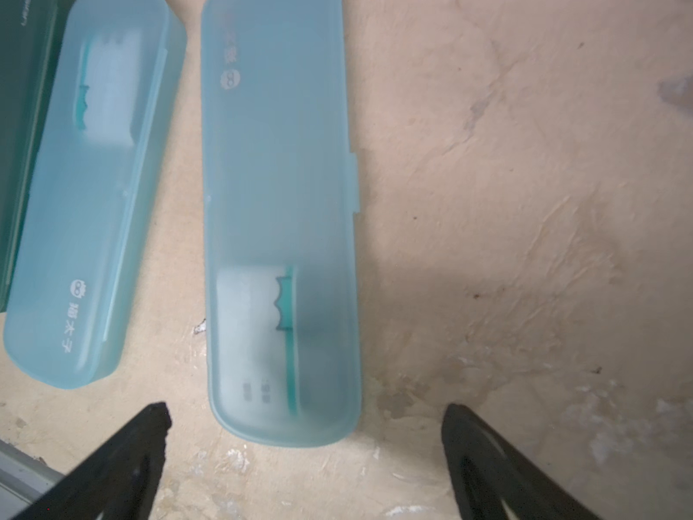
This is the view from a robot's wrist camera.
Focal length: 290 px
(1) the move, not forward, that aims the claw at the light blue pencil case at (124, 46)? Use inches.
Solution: 4.1 in to the left / 4.5 in up
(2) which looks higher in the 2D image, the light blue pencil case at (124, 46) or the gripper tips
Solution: the light blue pencil case at (124, 46)
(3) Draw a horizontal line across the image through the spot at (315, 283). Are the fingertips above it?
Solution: no
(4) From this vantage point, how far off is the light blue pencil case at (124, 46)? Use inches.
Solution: ~6.5 in
